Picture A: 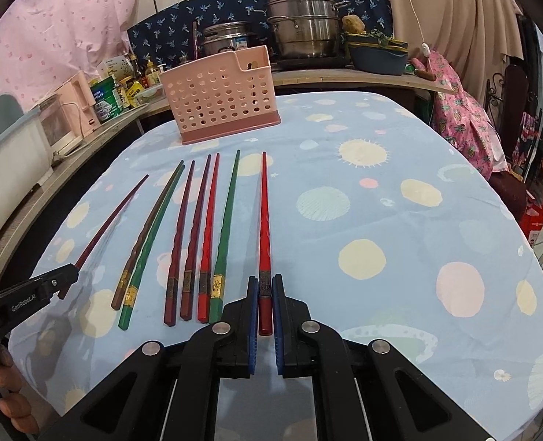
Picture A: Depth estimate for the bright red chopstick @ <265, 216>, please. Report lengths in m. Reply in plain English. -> It's 0.194 metres away.
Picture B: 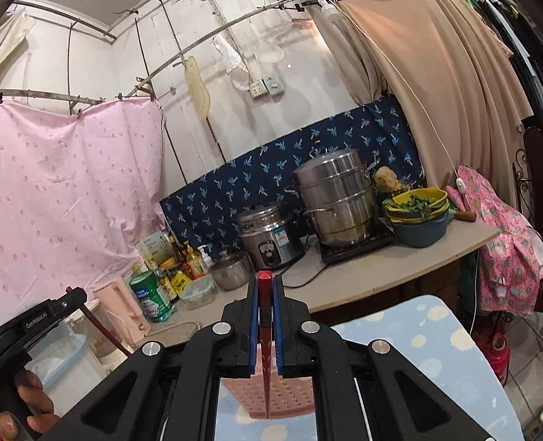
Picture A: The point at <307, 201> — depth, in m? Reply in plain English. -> Roughly 0.209 metres.
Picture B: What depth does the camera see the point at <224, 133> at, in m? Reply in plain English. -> I'd estimate 1.211 metres.
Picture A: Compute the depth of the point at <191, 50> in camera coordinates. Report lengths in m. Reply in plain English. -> Somewhere near 0.944 metres.
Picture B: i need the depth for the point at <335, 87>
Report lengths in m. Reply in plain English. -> It's 1.066 metres away.
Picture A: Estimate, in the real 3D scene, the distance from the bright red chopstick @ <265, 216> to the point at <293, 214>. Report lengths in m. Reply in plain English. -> I get 0.026 metres.
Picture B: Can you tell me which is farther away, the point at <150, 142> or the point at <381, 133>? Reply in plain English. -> My answer is the point at <150, 142>.
